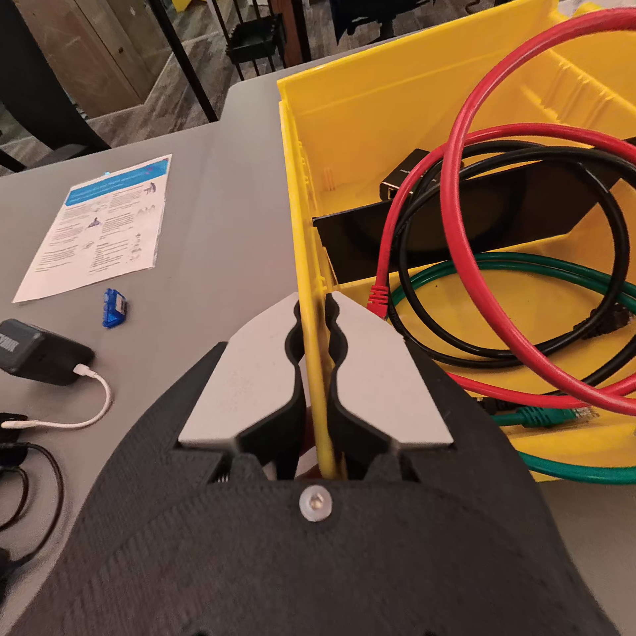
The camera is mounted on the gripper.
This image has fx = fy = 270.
camera range to point x=147, y=206 (cm)	44.2
deeper object, point x=410, y=77 vs point x=402, y=390	point x=410, y=77
camera-nearest of point x=28, y=0 and point x=101, y=425	point x=101, y=425
viewer distance to point x=44, y=192 (cm)	54.0
depth at point x=93, y=215 (cm)	46.1
spatial distance point x=93, y=215 to point x=101, y=425 (cm)	38.2
est. distance point x=44, y=192 to point x=28, y=0 (cm)	274.0
